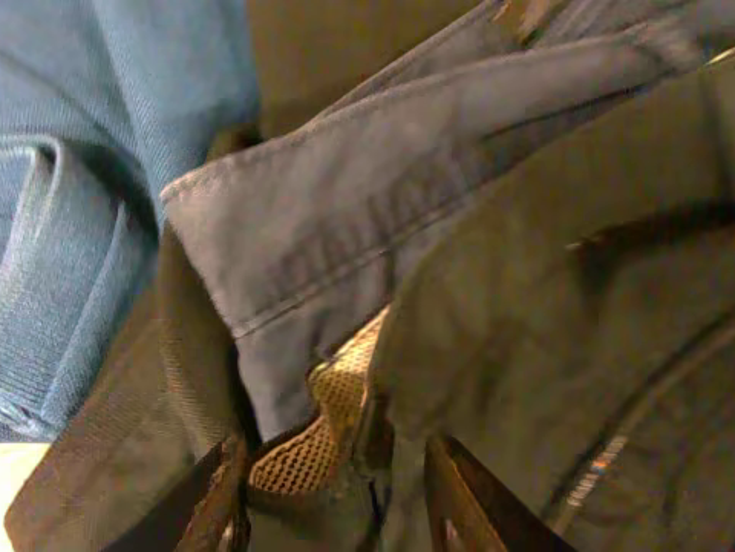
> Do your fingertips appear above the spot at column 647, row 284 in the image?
No.
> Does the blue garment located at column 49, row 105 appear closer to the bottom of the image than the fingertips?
No.
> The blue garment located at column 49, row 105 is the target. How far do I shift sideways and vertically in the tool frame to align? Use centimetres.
Left 8.6 cm, up 5.6 cm.
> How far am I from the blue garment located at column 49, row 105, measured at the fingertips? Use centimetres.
About 12.9 cm.
